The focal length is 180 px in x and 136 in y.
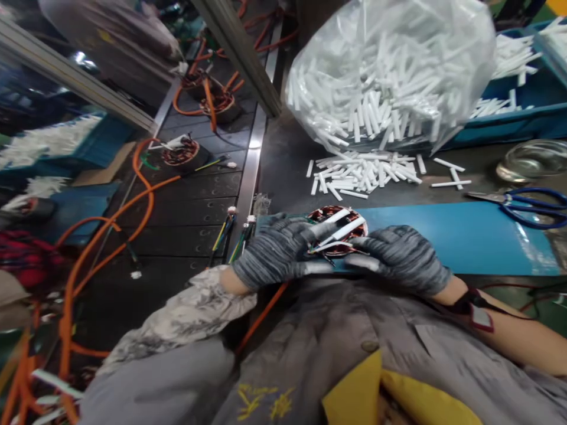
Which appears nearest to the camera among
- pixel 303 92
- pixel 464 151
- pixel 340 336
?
pixel 340 336

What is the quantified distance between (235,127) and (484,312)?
78.2cm

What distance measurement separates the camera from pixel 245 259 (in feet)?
0.850

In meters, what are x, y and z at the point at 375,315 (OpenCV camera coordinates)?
(0.140, 0.209, 0.264)

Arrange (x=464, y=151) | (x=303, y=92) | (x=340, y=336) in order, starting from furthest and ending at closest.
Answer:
(x=464, y=151) > (x=303, y=92) > (x=340, y=336)

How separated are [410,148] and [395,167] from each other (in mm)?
61

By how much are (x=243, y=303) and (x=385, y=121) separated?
17.40 inches

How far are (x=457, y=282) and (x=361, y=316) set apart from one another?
0.150 metres

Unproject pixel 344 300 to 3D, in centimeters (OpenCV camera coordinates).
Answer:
(11.2, 21.5, 32.6)

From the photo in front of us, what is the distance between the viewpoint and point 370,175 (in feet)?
1.160

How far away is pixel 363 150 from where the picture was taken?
0.346m

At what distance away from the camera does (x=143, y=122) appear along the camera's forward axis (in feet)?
2.613

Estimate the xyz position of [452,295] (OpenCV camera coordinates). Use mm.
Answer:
(210, 138, 202)

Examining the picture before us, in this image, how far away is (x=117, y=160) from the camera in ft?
2.567

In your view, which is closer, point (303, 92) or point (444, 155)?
point (303, 92)

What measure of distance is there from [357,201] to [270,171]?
250 millimetres

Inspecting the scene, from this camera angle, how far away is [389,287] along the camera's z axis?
36.1 centimetres

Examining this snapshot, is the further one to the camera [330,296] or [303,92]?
[330,296]

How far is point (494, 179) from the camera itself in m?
0.294

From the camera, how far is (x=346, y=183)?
38.5 cm

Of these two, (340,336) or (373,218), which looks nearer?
(340,336)

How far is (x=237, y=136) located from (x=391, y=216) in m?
0.554

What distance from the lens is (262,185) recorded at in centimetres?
49.4
